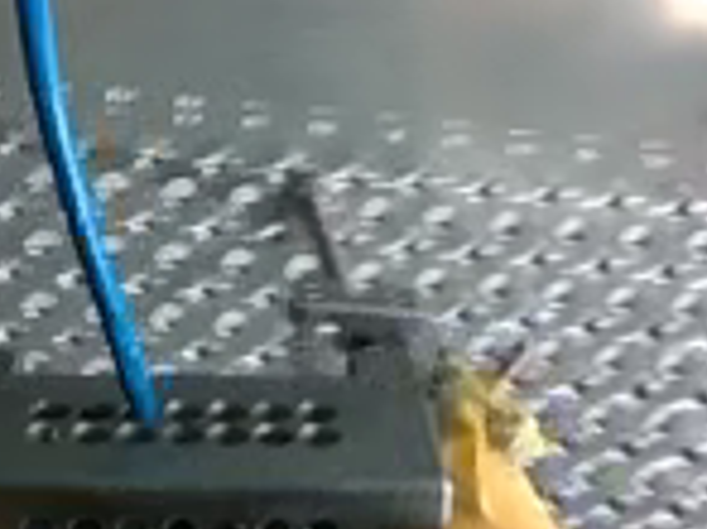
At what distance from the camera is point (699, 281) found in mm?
464

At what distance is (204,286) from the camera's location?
44.8 centimetres

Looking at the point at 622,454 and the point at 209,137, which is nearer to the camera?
the point at 209,137

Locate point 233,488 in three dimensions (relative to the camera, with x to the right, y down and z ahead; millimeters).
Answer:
(-10, 19, 121)

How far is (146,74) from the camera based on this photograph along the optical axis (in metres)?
0.425

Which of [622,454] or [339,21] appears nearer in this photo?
[339,21]

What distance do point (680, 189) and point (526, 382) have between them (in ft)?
0.244

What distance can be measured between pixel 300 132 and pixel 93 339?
90mm

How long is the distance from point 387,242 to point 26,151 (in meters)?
0.113

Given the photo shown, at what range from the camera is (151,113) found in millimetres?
429

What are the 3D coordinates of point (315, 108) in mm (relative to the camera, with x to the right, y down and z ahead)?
(-12, -46, 434)

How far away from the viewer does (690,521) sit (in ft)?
1.602

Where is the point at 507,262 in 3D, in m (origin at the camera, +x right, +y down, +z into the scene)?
(0.047, 0.000, 0.455)

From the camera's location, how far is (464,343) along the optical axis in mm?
461

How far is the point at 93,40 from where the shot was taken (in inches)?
16.56

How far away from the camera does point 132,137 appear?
43.0 cm

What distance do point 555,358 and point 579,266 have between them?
3.1 cm

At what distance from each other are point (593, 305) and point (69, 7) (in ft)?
0.603

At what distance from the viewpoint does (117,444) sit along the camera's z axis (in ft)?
0.408

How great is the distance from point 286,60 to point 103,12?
5.5cm
